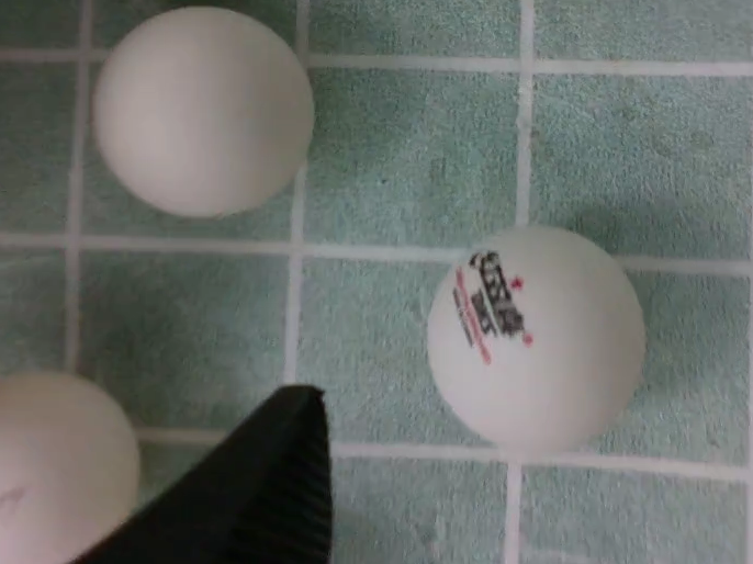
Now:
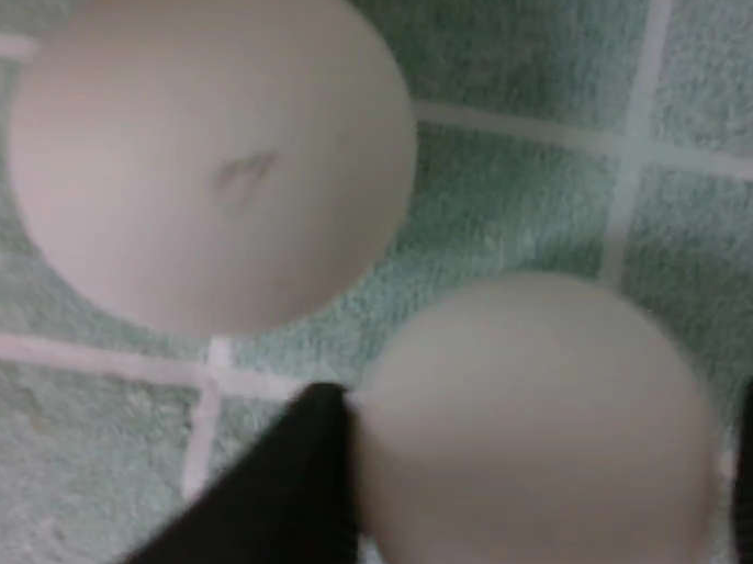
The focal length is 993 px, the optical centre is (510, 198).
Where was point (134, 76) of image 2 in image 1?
out of view
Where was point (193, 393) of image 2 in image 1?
out of view
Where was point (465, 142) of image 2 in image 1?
[191, 452]
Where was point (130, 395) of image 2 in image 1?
out of view
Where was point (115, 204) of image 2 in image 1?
out of view
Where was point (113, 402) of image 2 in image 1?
out of view
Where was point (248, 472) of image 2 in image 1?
on the gripper
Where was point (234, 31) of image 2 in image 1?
[8, 424]
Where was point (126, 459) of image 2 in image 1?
out of view
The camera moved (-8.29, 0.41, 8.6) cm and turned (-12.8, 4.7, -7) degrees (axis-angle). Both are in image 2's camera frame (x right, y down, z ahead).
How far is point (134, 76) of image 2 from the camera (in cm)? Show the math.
Match in image 1: out of view, so can't triangulate
Depth ~ 9.0 cm
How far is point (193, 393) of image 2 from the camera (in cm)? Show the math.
Match in image 1: out of view, so can't triangulate
Depth ~ 13.3 cm
